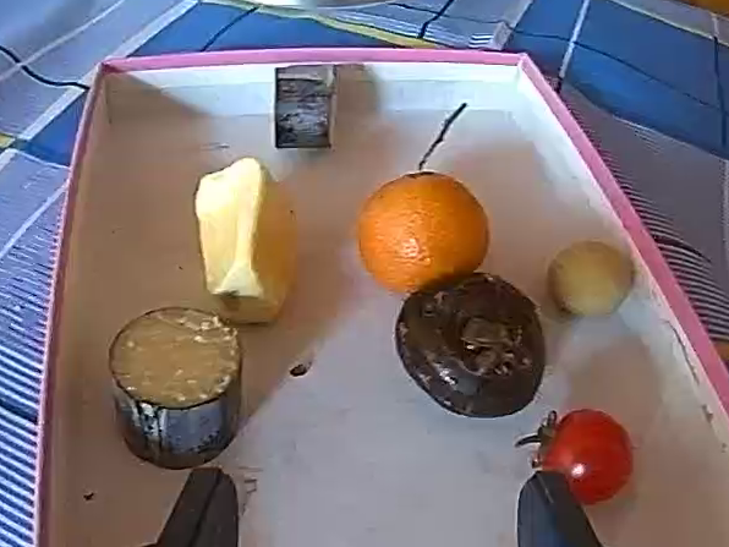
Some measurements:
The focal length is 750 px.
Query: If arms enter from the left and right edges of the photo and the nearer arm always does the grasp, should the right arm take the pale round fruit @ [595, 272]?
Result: Yes
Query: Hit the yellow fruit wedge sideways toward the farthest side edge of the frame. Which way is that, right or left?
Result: Right
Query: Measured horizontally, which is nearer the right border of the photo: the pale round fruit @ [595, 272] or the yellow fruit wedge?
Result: The pale round fruit
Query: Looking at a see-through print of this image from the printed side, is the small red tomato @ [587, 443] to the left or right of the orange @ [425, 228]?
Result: Right
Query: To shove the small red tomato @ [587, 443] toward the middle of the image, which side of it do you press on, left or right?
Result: Right
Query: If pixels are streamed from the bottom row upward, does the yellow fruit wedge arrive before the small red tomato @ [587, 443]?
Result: No
